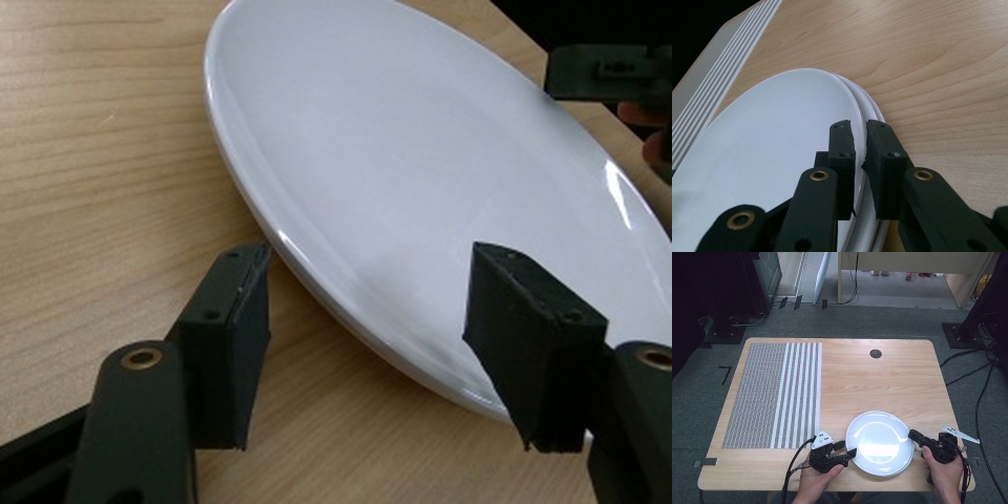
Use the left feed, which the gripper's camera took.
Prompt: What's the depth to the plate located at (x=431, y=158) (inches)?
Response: 7.9 inches

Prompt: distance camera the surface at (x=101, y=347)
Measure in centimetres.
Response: 10.4 centimetres

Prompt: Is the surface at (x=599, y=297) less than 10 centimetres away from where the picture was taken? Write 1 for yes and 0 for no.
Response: 0

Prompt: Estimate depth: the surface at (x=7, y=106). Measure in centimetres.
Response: 12.9 centimetres

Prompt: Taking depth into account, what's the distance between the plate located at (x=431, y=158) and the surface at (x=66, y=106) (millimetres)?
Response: 140 millimetres

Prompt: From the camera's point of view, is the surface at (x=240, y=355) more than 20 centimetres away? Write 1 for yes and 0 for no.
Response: 0

